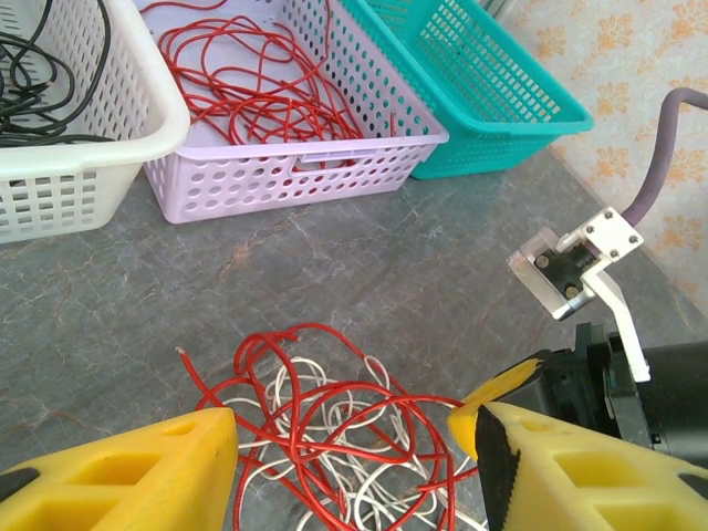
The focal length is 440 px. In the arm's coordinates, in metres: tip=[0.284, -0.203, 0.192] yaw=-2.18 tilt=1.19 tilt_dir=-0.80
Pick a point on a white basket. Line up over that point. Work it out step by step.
White basket: pixel (58, 188)
Spot straight below the gripper: below the image
Error right in the image ≈ -0.117 m
Error up in the image ≈ 0.138 m
Image right, in the arm's axes = (cos(yaw), sin(yaw)) = (cos(-2.18), sin(-2.18)) = (-0.572, -0.820)
Image up, in the arm's axes = (-sin(yaw), cos(yaw)) = (0.820, -0.572)
Move = error right × image right + error up × image up = -0.117 × (-0.572, -0.820) + 0.138 × (0.820, -0.572) = (0.180, 0.017) m
New position = tip + move = (0.284, -0.203) + (0.180, 0.017) = (0.464, -0.186) m
Length of the move = √(0.180² + 0.017²) = 0.181 m
Already lined up (within 0.02 m)? 0.181 ≥ 0.02, so no
